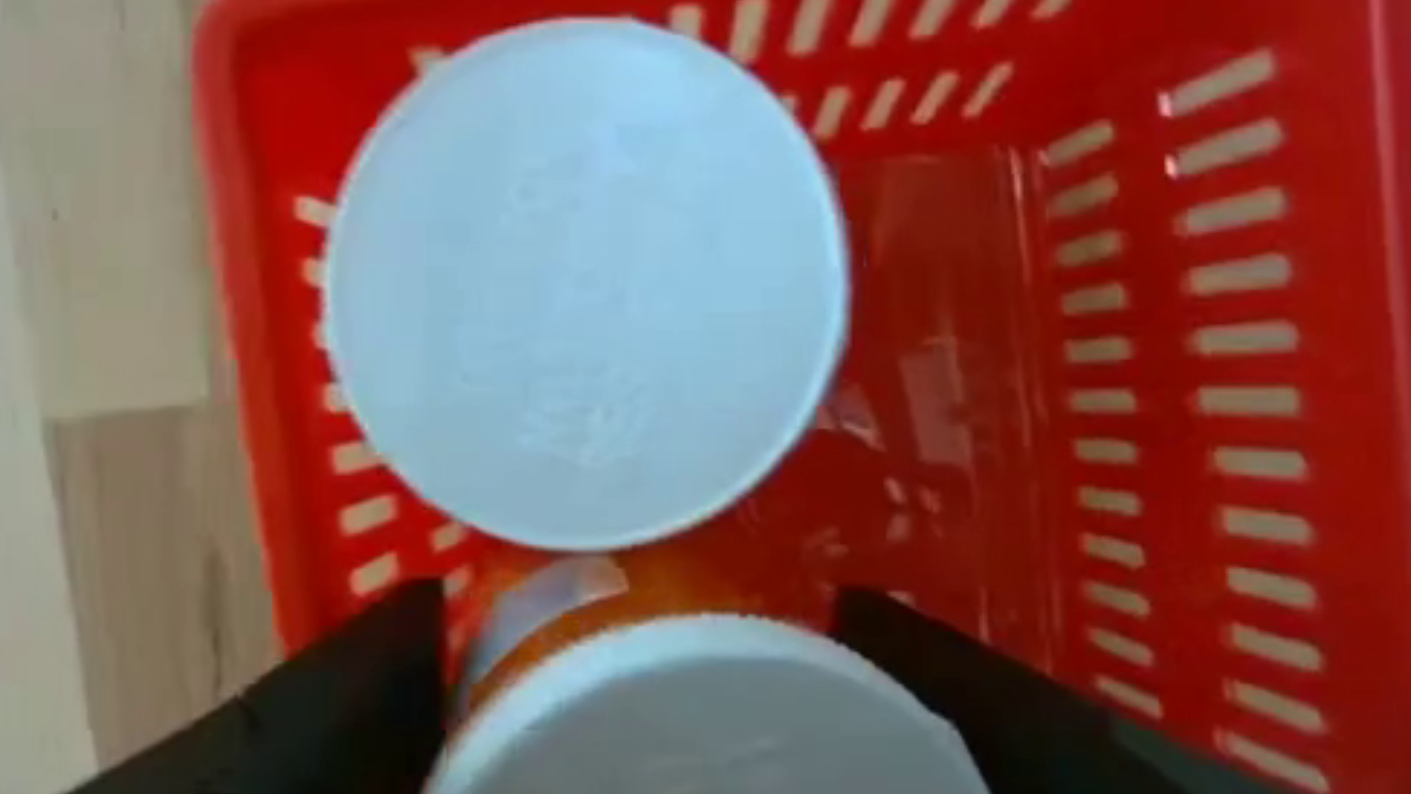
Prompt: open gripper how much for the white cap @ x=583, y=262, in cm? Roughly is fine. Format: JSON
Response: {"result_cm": 4}

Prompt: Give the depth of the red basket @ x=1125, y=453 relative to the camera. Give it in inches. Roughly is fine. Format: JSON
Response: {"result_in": 5}

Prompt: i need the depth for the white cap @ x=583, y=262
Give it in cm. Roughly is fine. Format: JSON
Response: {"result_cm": 8}

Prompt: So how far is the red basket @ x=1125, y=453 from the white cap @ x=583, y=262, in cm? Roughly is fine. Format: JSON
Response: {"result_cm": 10}

